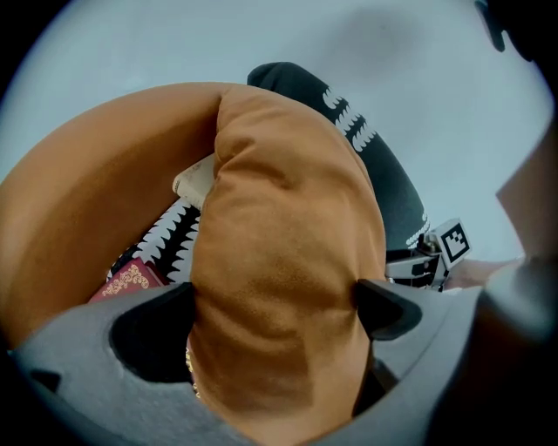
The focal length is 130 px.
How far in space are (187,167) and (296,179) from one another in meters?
0.21

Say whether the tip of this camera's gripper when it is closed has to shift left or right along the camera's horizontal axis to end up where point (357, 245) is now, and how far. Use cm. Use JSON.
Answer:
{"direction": "right", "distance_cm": 6.5}

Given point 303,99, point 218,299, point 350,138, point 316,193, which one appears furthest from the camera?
point 350,138

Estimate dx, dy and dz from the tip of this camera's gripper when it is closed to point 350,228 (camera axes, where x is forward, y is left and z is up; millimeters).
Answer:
(2, -57, 47)

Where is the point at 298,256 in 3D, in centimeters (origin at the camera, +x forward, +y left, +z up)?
(8.3, -1.2, -2.3)

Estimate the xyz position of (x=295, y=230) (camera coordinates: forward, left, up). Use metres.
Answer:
(0.088, -0.010, -0.006)

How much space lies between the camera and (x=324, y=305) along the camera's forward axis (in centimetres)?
8.3

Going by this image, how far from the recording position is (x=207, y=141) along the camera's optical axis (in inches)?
7.72

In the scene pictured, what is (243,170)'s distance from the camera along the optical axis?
10.7cm

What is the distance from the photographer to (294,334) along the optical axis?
7.1 centimetres

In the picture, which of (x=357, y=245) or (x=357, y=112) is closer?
(x=357, y=245)

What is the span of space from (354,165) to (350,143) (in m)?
0.26

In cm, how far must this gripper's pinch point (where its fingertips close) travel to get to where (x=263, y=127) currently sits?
14.7

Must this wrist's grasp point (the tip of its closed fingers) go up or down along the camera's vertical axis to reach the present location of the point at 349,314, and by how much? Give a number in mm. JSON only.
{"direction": "down", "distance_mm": 30}

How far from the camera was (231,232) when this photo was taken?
8.8 centimetres

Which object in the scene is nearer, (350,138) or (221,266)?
(221,266)

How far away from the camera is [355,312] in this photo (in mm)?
96

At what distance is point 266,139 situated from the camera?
0.11m

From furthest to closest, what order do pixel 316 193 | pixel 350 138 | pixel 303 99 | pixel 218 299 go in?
pixel 350 138, pixel 303 99, pixel 316 193, pixel 218 299

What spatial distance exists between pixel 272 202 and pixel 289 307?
0.07 metres

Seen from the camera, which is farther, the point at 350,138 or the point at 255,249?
the point at 350,138

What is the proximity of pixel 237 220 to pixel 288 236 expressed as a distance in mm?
37

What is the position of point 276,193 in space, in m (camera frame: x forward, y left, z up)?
(0.096, 0.002, 0.020)

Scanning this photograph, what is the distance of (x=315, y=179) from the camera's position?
0.10 m

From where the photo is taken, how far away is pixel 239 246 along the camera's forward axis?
8.4 centimetres

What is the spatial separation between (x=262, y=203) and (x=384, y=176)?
1.470 feet

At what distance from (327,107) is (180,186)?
373mm
